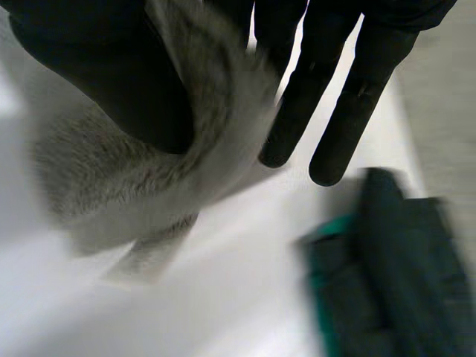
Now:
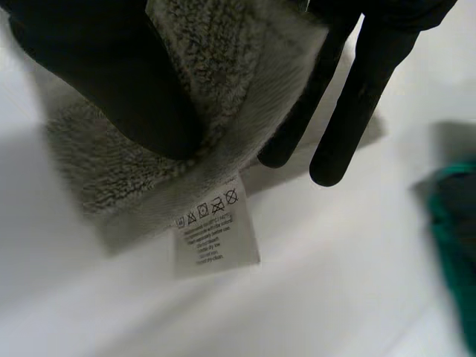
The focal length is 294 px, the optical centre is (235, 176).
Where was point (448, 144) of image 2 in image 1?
[333, 199]
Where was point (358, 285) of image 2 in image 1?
[233, 338]
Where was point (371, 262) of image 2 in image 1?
[248, 316]
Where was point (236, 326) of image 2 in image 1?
out of view
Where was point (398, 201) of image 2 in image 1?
[279, 256]
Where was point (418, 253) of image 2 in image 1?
[294, 303]
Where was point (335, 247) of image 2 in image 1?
[212, 304]
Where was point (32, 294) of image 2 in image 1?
out of view
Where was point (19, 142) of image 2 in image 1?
out of view
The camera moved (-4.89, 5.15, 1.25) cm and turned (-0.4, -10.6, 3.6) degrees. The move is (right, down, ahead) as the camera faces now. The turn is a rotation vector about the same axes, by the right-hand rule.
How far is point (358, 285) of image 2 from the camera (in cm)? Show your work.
Match in image 1: (233, 338)
Lens distortion: small
With the camera's turn undone = (233, 338) rotated by (0.4, 10.6, -3.6) degrees = (298, 336)
Parallax in x = 298 − 358 = -60 px
Pixels from centre = 298 − 235 = 63 px
Depth = (focal length × move right − pixels from centre × move ahead) ÷ parallax = (294 × (-4.89) − 63 × 1.25) ÷ (-60) = (-1437.66 − 78.75) ÷ (-60) = -1516.41 ÷ (-60) = 25.3 cm
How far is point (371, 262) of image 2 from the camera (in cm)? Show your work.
Match in image 1: (248, 316)
Lens distortion: small
With the camera's turn undone = (248, 316) rotated by (0.4, 10.6, -3.6) degrees = (312, 315)
Parallax in x = 312 − 371 = -59 px
Pixels from centre = 312 − 235 = 77 px
Depth = (focal length × move right − pixels from centre × move ahead) ÷ parallax = (294 × (-4.89) − 77 × 1.25) ÷ (-59) = (-1437.66 − 96.25) ÷ (-59) = -1533.91 ÷ (-59) = 26.0 cm
